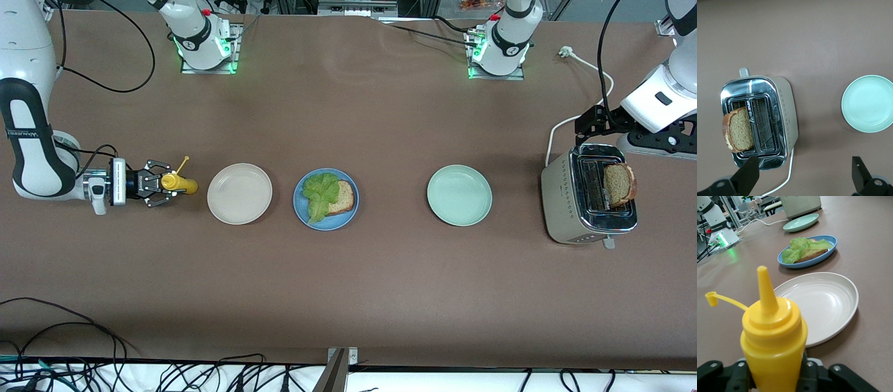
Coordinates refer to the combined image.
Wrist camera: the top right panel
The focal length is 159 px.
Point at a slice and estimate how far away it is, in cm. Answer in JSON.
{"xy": [739, 130], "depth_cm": 38.6}
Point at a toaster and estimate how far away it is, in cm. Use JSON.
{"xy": [784, 118], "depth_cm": 41.2}
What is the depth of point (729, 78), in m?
0.57
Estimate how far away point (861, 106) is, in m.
0.56
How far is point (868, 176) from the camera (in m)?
0.11
